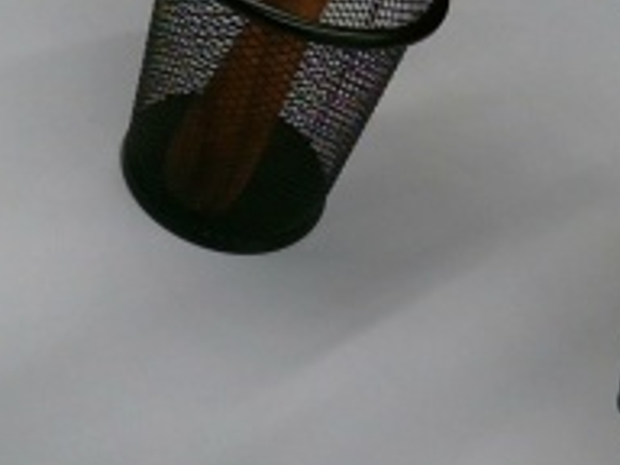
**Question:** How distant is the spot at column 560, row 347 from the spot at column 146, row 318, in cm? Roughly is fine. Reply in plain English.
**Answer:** Taking depth into account, the spot at column 146, row 318 and the spot at column 560, row 347 are 16 cm apart.

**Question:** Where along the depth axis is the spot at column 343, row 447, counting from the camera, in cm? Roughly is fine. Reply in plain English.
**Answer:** The camera is separated from the spot at column 343, row 447 by 22 cm.

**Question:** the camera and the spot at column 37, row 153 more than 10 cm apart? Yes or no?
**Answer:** yes

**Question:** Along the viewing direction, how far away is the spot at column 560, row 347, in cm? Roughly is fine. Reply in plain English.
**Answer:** In this image, the depth of the spot at column 560, row 347 is roughly 28 cm.

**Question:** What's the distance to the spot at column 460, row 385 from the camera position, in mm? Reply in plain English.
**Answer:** The spot at column 460, row 385 has a depth from the camera of 255 mm.

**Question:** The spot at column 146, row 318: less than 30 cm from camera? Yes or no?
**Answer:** yes

